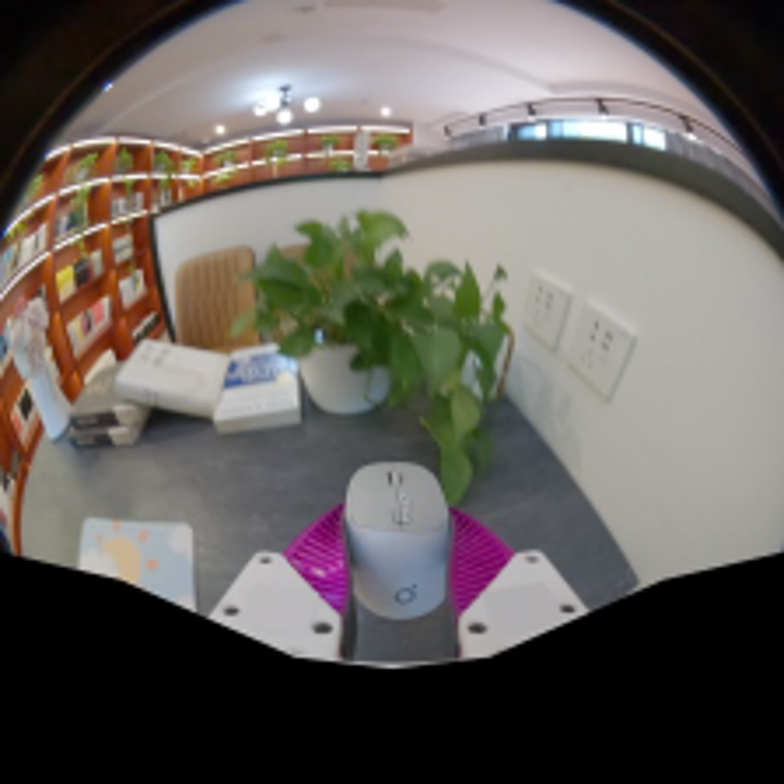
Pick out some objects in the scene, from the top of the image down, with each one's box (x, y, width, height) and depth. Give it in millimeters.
green potted plant: [374, 133, 25, 21], 3330 mm
green potted plant: [318, 133, 22, 25], 3197 mm
green potted plant: [266, 140, 24, 35], 3088 mm
green potted plant: [231, 210, 280, 294], 314 mm
brown wicker chair: [175, 245, 84, 109], 1114 mm
white electrical outlet: [525, 273, 45, 77], 377 mm
white electrical outlet: [570, 301, 67, 98], 296 mm
white book: [116, 340, 112, 76], 429 mm
white book: [214, 343, 87, 91], 477 mm

